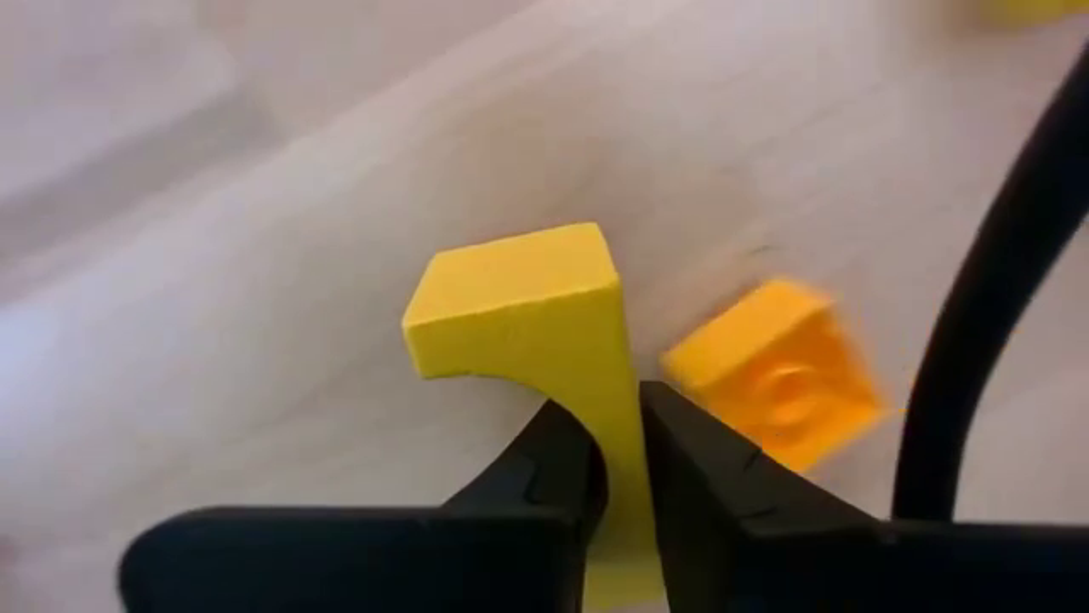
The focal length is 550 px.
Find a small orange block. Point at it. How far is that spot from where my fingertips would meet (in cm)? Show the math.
Where the fingertips would meet: at (600, 408), depth ~ 11.0 cm
Small orange block: at (766, 366), depth ~ 11.1 cm
Ahead = object depth - fingertip depth = 11.1 - 11.0 = 0.1 cm
Right of the fingertips ~ 3.4 cm
Down from the fingertips ~ -0.8 cm
Straight-line distance = sqrt(ahead**2 + right**2 + down**2) = sqrt(0.1**2 + 3.4**2 + (-0.8)**2) = 3.5 cm
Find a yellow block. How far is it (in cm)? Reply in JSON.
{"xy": [516, 307], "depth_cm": 7.4}
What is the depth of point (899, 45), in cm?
11.6
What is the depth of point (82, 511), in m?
0.127
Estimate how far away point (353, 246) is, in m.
0.117
